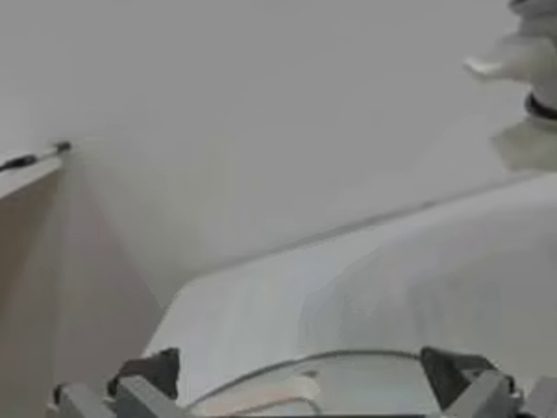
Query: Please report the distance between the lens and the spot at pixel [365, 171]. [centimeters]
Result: 74.7
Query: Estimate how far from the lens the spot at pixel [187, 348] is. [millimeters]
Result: 592
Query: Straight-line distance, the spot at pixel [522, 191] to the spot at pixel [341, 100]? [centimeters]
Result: 23.2
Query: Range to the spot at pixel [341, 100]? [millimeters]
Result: 726
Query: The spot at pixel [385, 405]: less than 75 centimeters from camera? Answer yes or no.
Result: Yes
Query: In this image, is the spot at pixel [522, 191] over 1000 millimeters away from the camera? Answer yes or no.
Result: No
